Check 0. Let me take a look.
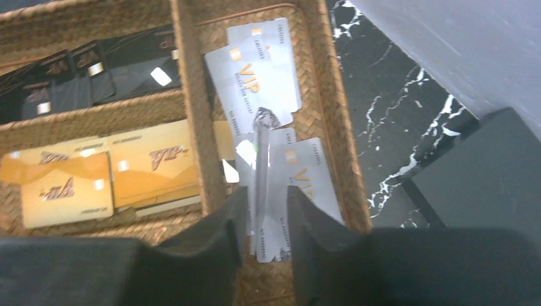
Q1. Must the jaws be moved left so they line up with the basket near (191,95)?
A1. Yes.

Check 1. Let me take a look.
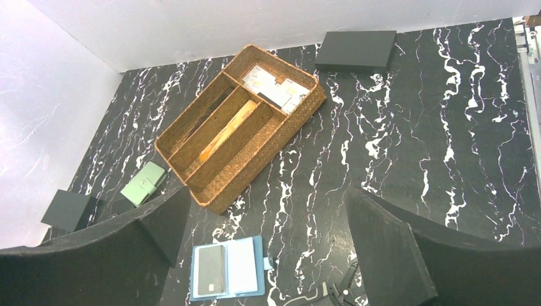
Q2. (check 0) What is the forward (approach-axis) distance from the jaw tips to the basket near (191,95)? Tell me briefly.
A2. Approximately 71 mm.

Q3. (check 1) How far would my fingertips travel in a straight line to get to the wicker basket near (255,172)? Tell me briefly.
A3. The fingertips are 433 mm from the wicker basket near (255,172).

